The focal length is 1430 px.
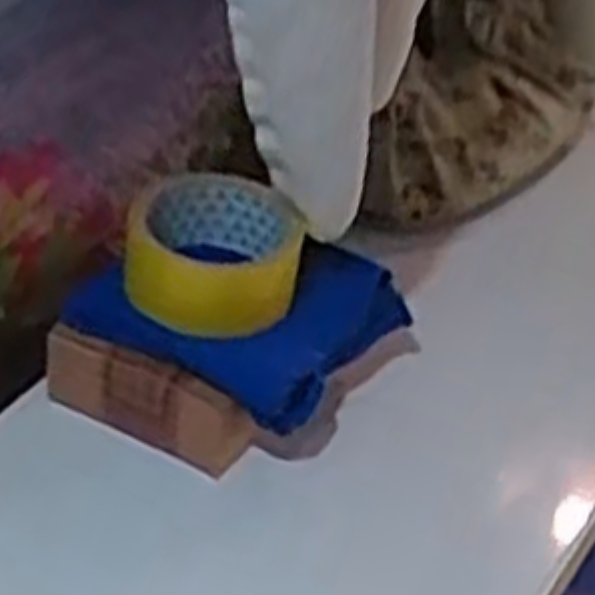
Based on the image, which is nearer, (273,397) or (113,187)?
(273,397)

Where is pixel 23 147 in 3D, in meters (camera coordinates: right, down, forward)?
(-0.153, -0.084, 0.801)

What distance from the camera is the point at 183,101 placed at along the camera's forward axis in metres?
0.977

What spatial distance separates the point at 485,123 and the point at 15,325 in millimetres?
424

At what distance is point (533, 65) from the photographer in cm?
122.6

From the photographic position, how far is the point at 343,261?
851 millimetres

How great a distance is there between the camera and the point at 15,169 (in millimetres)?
803

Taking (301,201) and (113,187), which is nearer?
(301,201)

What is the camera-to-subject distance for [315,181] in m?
0.815

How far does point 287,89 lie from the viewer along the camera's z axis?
78.3 cm

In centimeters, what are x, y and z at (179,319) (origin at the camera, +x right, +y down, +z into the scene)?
(-6.5, 1.2, 78.8)

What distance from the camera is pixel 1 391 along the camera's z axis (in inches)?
33.53

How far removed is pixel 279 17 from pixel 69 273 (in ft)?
0.690

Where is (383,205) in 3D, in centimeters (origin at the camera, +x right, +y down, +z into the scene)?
(5.9, -6.3, 101.0)

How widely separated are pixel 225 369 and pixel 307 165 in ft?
0.416

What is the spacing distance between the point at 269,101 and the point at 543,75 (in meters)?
0.500

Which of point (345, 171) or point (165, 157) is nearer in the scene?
point (345, 171)

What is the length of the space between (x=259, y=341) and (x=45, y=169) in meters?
0.166

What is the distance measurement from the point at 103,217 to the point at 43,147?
9.1 centimetres

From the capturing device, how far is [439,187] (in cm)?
104.6

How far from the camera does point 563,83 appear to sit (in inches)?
48.14
